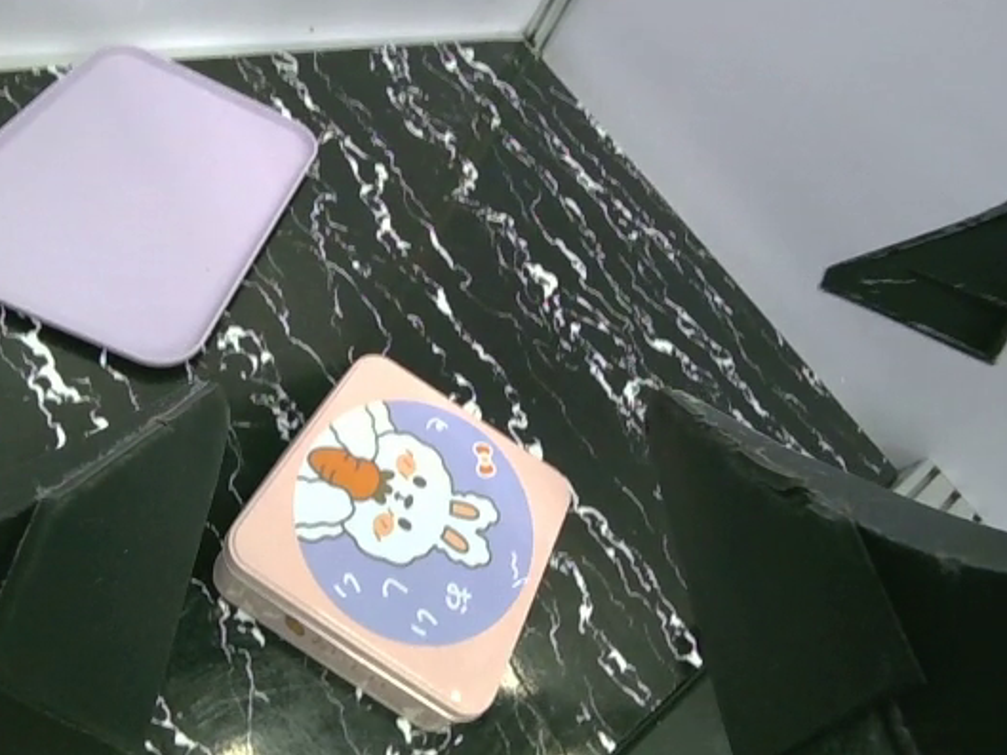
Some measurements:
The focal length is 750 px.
Quick check: how far is the pink tin at (391, 548) from the white bunny at (374, 485)? I need it in cm.
4.2 centimeters
How wide is the pink tin at (391, 548) from the gripper's point of view? I need it in cm.
18.0 centimeters
depth of the white bunny at (374, 485)
I need it in cm.
47.2 centimeters
What's the z-distance of the pink tin at (391, 548) from the camera? I need it in cm.
45.0 centimeters
